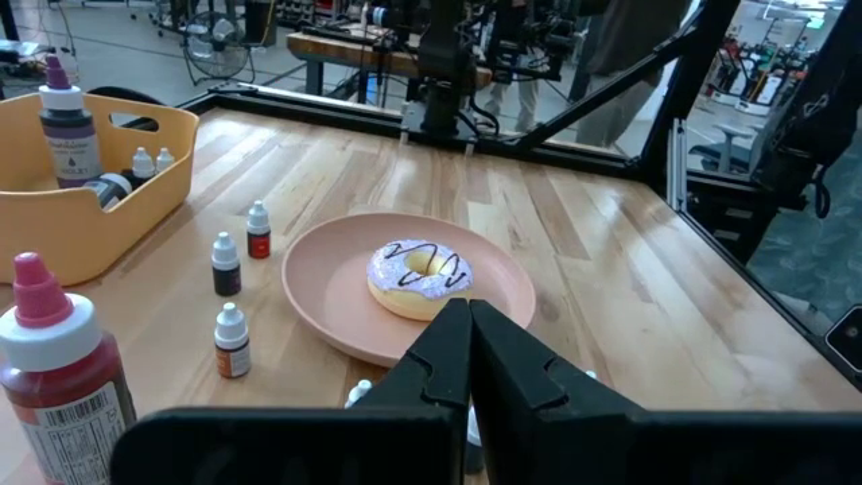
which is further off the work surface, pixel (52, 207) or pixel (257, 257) Pixel (52, 207).
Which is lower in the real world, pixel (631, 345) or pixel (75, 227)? Pixel (631, 345).
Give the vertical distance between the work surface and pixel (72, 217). 59 millimeters.
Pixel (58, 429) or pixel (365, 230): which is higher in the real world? Pixel (58, 429).
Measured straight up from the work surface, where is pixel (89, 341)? 83 millimeters.
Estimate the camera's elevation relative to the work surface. 216 millimeters.
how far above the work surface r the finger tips 146 millimeters.
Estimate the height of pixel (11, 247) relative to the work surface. 40 millimeters.
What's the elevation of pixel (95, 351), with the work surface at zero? 77 millimeters.
